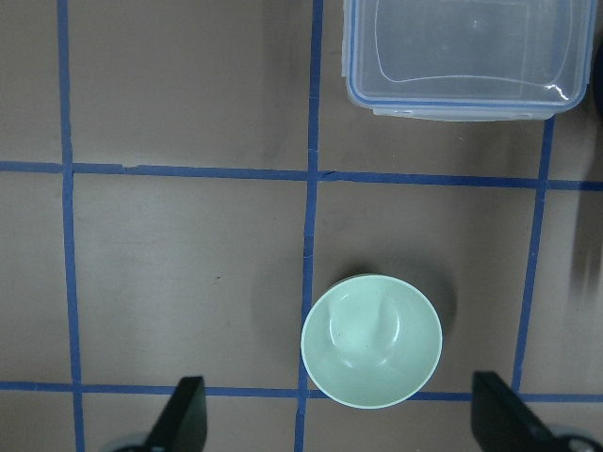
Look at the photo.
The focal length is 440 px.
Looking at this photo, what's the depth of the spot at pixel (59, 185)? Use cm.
44

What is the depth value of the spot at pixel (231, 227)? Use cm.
45

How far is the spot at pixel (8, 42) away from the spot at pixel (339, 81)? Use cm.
32

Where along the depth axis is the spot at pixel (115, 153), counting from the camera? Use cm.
44

